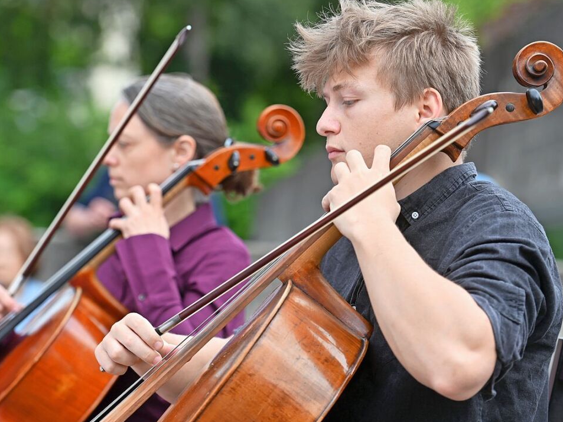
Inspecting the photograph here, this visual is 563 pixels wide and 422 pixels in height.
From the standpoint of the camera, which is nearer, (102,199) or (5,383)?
(5,383)

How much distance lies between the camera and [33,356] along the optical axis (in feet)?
14.5

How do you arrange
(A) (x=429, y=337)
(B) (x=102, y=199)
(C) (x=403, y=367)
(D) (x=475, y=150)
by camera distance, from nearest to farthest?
(A) (x=429, y=337) → (C) (x=403, y=367) → (B) (x=102, y=199) → (D) (x=475, y=150)

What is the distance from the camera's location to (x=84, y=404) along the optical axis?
4.25m

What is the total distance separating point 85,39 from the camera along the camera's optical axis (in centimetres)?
1622

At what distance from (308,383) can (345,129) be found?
0.64 meters

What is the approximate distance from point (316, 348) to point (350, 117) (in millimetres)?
586

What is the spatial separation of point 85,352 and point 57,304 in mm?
701

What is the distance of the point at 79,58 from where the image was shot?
16.7 meters

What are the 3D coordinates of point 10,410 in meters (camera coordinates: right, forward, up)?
(-0.75, 4.35, -0.55)

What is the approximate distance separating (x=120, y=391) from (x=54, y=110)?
11788 mm

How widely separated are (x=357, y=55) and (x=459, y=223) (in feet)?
1.44

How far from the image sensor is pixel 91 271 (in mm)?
4816

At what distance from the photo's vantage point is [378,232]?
2602mm

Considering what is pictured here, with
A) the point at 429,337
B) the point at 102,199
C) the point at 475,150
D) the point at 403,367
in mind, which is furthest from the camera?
the point at 475,150

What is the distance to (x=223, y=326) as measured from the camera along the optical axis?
9.96 feet

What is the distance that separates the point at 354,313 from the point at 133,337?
454mm

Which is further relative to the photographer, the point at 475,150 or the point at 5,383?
the point at 475,150

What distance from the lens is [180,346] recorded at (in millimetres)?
3193

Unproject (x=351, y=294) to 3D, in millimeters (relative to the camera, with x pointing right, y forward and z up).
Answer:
(145, 3252, -171)

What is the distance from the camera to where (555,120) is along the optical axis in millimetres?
12086

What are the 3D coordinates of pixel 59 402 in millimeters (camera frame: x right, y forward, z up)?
(-603, 4309, -521)

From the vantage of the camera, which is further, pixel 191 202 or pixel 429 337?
pixel 191 202
